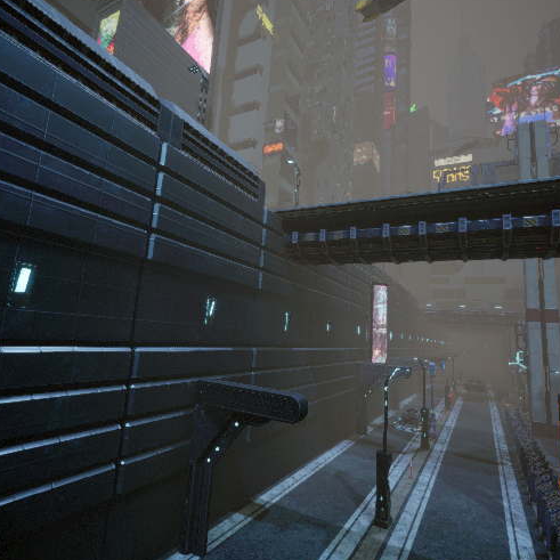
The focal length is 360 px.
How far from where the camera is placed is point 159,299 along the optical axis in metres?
10.5

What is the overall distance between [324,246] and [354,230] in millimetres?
1492

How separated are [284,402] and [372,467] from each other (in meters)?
12.7

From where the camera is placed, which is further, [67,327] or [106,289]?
[106,289]

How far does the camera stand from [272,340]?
54.1 ft

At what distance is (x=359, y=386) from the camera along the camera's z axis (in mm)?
26972

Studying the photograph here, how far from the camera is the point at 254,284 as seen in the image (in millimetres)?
14828

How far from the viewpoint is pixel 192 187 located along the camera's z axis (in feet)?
38.6

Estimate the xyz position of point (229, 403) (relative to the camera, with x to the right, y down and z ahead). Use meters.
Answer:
(-1.53, 3.65, 11.00)

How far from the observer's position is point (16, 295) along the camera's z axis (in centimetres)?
715

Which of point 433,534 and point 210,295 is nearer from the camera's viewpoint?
point 210,295

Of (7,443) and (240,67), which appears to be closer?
(7,443)

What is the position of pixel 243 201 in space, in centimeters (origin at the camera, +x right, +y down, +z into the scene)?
(-146, -311, 1410)

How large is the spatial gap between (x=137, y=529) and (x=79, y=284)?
683cm

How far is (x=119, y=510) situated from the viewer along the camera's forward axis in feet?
30.8

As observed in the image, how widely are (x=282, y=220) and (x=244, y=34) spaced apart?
53237 mm

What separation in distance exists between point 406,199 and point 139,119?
9978 millimetres

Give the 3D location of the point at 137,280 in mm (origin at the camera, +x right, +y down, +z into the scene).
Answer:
(-3934, -19, 9836)

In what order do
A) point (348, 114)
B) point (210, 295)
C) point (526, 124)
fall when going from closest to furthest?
1. point (210, 295)
2. point (526, 124)
3. point (348, 114)

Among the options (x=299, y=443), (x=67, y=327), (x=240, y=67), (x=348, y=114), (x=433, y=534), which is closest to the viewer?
(x=67, y=327)

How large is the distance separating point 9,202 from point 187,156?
5.63 m

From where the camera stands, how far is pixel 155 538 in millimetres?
10479

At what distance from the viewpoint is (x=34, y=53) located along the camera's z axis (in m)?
7.60
